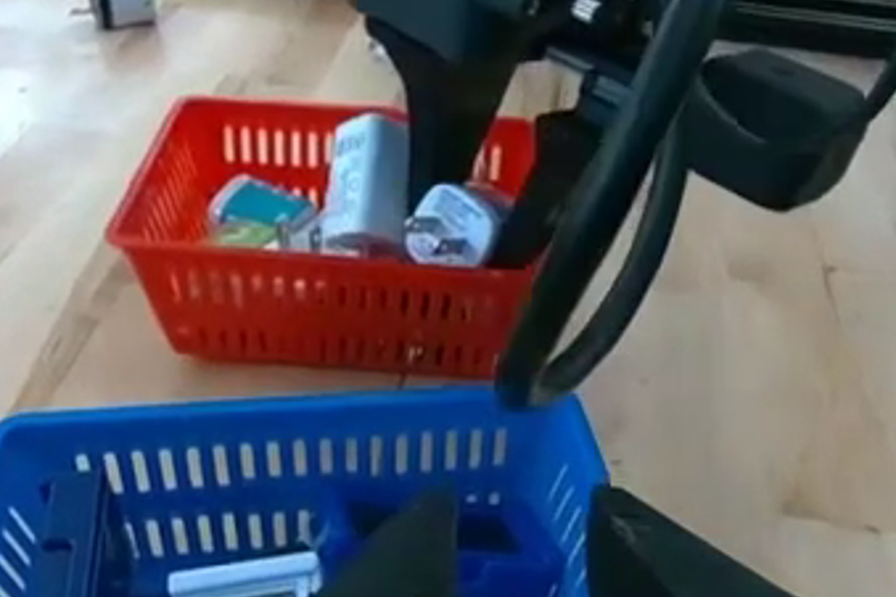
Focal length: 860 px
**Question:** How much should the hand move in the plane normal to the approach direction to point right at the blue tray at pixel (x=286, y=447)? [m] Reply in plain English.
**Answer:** Move 0.054 metres to the left and 0.043 metres down.

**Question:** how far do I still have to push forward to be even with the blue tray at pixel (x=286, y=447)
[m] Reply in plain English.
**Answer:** I'd say 0.114 metres.

